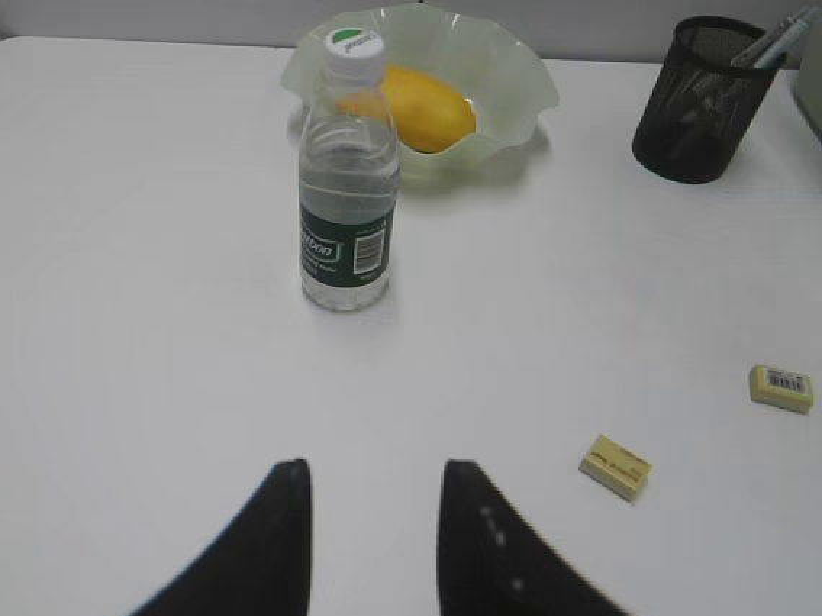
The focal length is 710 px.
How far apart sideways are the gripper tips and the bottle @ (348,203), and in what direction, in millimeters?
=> 10 millimeters left.
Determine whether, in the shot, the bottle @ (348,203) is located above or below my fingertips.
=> Above.
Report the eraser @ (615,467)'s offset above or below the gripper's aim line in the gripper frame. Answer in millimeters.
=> 140 millimeters down.
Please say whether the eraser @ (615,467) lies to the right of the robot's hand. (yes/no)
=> Yes.
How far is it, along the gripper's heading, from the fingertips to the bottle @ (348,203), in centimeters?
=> 29.8 centimeters.
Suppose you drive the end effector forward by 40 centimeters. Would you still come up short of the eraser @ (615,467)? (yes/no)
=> No.
